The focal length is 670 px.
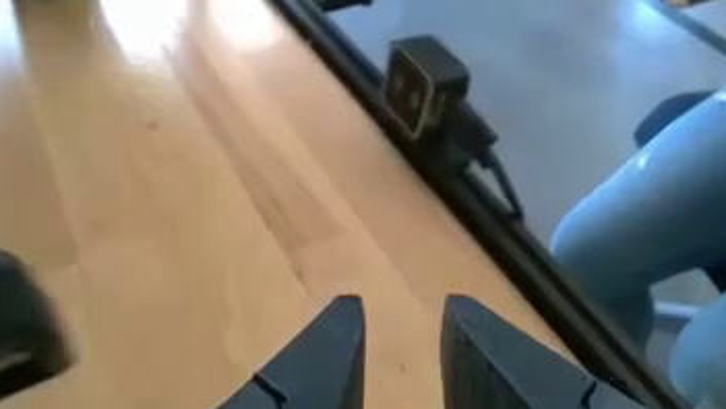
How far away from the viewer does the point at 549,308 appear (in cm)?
33.7

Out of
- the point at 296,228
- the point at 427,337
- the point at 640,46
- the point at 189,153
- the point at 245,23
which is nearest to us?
the point at 427,337

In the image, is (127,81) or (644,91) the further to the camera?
(644,91)

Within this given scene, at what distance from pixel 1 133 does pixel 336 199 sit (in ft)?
0.692

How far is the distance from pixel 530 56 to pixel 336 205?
66.52 inches

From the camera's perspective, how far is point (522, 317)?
33.6cm

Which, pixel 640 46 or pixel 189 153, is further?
pixel 640 46

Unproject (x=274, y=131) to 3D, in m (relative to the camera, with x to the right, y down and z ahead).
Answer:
(-0.056, -0.046, 0.420)

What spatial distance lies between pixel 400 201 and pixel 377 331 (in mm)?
91

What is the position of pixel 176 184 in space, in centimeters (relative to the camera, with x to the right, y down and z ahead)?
(-10.7, -1.1, 38.0)

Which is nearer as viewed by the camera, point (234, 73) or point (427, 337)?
point (427, 337)

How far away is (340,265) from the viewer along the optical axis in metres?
0.349

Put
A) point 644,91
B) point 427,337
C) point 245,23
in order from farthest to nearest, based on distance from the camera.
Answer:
point 644,91
point 245,23
point 427,337

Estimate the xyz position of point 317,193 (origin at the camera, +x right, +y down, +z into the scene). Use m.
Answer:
(-0.027, -0.006, 0.384)

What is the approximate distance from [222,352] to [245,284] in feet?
0.132

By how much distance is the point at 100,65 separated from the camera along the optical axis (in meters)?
0.456

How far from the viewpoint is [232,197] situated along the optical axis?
37.6 centimetres

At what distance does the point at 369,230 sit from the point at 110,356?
0.484ft

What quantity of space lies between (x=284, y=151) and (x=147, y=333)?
144mm

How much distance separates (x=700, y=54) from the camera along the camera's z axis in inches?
79.07

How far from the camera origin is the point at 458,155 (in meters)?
0.399

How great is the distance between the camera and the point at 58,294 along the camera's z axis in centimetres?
32.2

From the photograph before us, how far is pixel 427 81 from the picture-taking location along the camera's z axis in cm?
37.4
